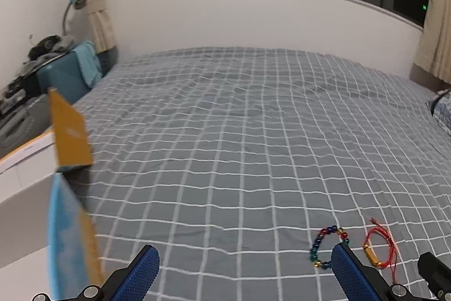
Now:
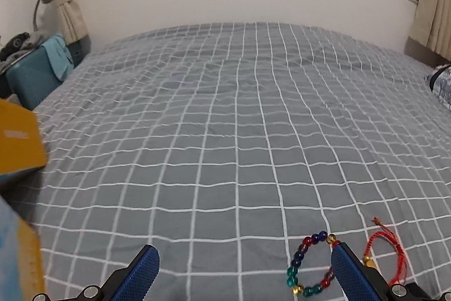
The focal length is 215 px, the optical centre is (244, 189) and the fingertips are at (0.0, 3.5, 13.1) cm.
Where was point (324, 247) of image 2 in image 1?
[334, 236]
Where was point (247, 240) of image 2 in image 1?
[282, 229]
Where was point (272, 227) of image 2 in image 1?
[298, 221]
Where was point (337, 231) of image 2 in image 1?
[344, 226]
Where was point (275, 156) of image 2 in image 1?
[298, 172]
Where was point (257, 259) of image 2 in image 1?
[289, 243]
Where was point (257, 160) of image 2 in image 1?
[284, 174]
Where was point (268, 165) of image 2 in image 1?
[293, 178]
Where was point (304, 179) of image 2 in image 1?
[320, 189]
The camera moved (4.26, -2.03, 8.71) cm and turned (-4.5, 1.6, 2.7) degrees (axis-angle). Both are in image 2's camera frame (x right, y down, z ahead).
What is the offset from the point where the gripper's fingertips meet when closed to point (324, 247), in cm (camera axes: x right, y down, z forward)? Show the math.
Match in image 1: (334, 236)
Lens distortion: small
Corrected for the turn = (334, 236) rotated by (4.5, -1.6, -2.7) degrees = (328, 214)
Disparity in y = 214 - 247 = -33 px
Pixels from centre = 214 - 189 = 25 px
Depth = (focal length · move down - pixels from centre · move ahead) / disparity = (215 · (-2.03) - 25 · 8.71) / (-33) = (-436.45 - 217.75) / (-33) = -654.2 / (-33) = 19.8 cm
Right of the camera ≈ 8.0 cm
Down from the camera ≈ 5.8 cm
Offset = (right, down, depth) - fingertips = (8.0, 5.8, 19.8) - (0.0, 3.5, 13.1) = (8.0, 2.3, 6.7) cm
Between the fingers? no
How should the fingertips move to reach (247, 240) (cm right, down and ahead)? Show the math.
Match in image 1: (282, 229)
Lens distortion: small
Corrected for the turn = (282, 229) rotated by (4.5, -1.6, -2.7) degrees = (277, 210)
Disparity in x = 277 - 247 = 30 px
Pixels from centre = 277 - 244 = 33 px
Depth = (focal length · move right - pixels from centre · move ahead) / disparity = (215 · 4.26 - 33 · 8.71) / 30 = (915.9 - 287.43) / 30 = 628.47 / 30 = 20.9 cm
Right of the camera ≈ 0.4 cm
Down from the camera ≈ 5.2 cm
Offset = (right, down, depth) - fingertips = (0.4, 5.2, 20.9) - (0.0, 3.5, 13.1) = (0.4, 1.7, 7.8) cm
Between the fingers? no
